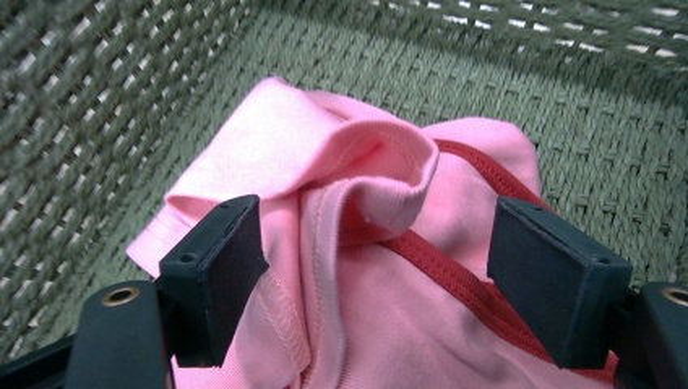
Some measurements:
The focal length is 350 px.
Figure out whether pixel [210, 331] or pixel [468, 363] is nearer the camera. pixel [210, 331]
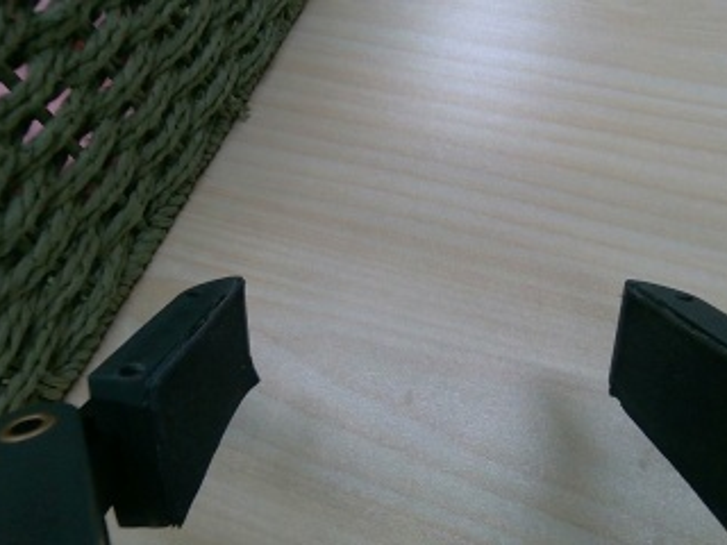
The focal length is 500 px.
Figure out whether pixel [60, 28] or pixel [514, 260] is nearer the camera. pixel [60, 28]
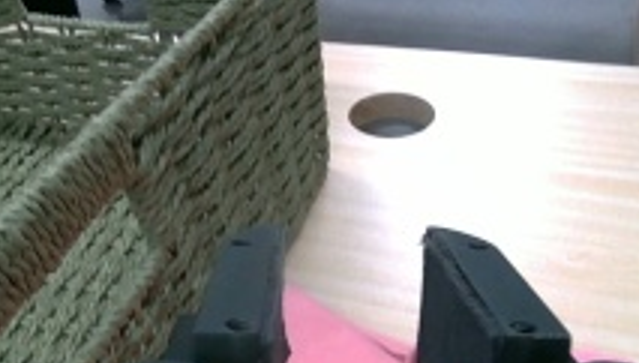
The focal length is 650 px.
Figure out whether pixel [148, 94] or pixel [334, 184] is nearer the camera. pixel [148, 94]
